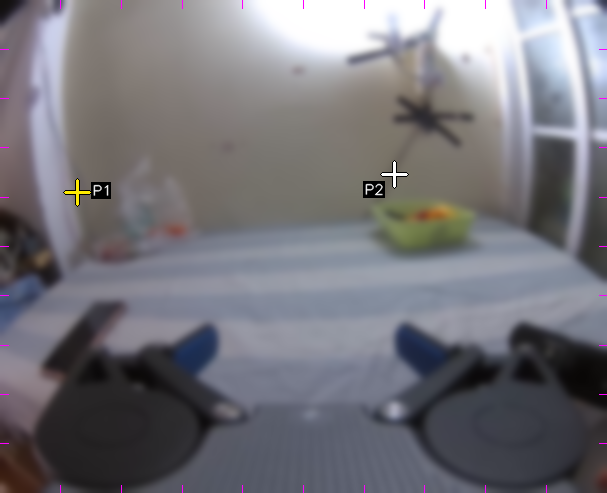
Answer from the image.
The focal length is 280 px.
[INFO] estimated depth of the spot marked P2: 661 millimetres
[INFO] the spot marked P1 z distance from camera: 641 millimetres
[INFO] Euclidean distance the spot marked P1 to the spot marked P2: 947 millimetres
